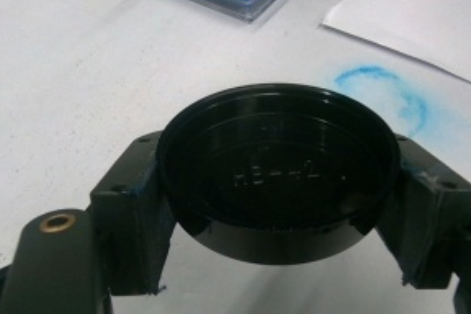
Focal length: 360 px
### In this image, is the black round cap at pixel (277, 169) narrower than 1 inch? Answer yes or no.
no

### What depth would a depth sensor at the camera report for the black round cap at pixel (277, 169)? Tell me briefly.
About 4.2 inches from the camera.

